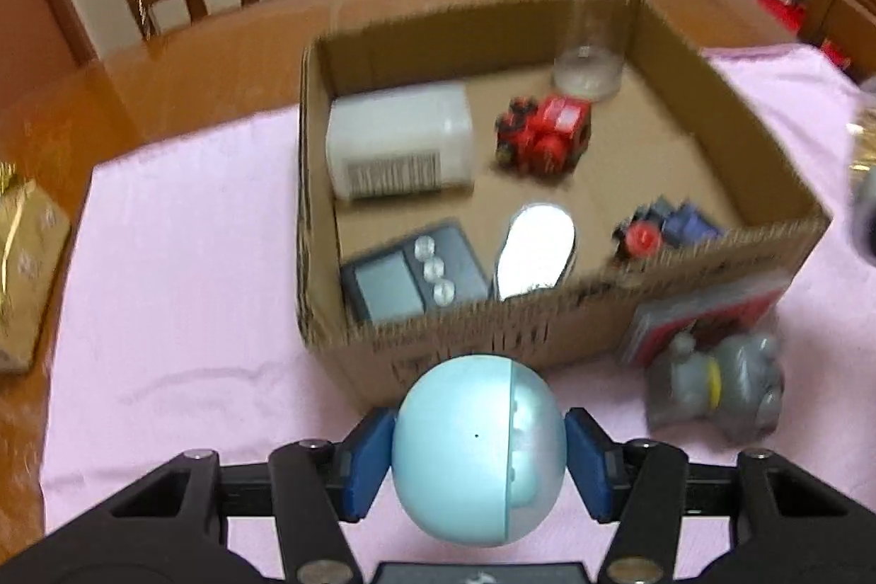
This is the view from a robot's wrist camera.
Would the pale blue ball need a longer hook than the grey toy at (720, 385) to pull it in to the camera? No
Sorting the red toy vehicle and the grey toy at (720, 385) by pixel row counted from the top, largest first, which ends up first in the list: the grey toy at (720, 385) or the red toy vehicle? The grey toy
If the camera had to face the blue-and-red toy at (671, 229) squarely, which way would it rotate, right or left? Right
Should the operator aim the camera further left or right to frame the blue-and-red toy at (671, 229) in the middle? Right
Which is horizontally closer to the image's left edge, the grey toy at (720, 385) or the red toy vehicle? The red toy vehicle
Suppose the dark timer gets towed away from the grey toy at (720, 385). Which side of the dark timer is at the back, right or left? Right
